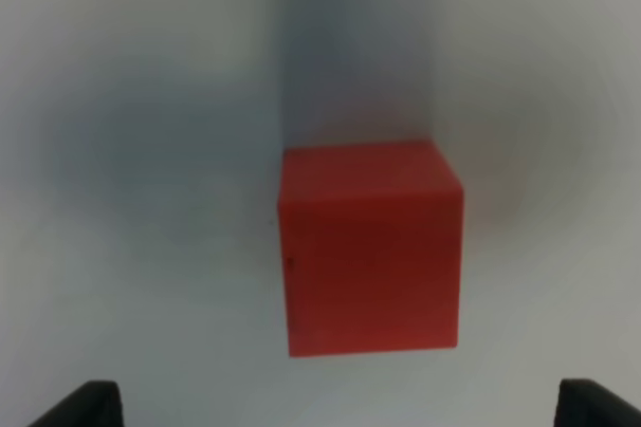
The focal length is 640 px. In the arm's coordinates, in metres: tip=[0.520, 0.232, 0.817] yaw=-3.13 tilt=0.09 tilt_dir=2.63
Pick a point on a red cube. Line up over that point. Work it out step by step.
Red cube: pixel (371, 211)
Going straight down, the gripper lands at: (333, 317)
Gap right in the picture ≈ 0.008 m
Gap up in the picture ≈ 0.026 m
Picture right, in the arm's axes = (cos(yaw), sin(yaw)) = (cos(-3.13), sin(-3.13)) = (-1.000, -0.012)
Picture up, in the arm's axes = (-sin(yaw), cos(yaw)) = (0.012, -1.000)
Move = gap right · picture right + gap up · picture up = 0.008 · (-1.000, -0.012) + 0.026 · (0.012, -1.000) = (-0.008, -0.026) m
Goal = tip + move = (0.520, 0.232) + (-0.008, -0.026) = (0.512, 0.206) m
Distance to move = √((-0.008)² + (-0.026)²) = 0.027 m
Lined up before moving (within 0.02 m)? 0.027 ≥ 0.02, so no
